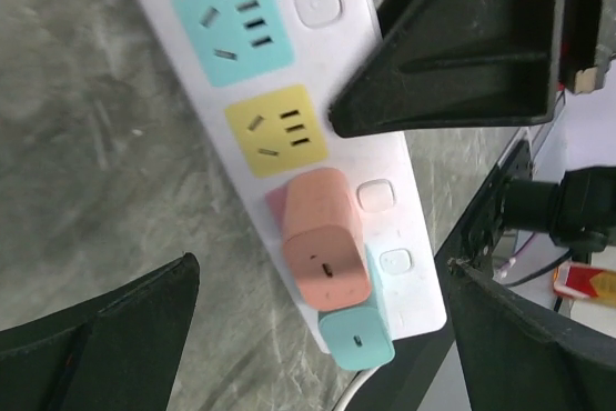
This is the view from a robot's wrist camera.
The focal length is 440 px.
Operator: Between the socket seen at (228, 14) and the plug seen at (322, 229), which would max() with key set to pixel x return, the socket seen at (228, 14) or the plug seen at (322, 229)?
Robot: The plug.
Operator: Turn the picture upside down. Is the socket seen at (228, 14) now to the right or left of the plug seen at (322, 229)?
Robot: Right.
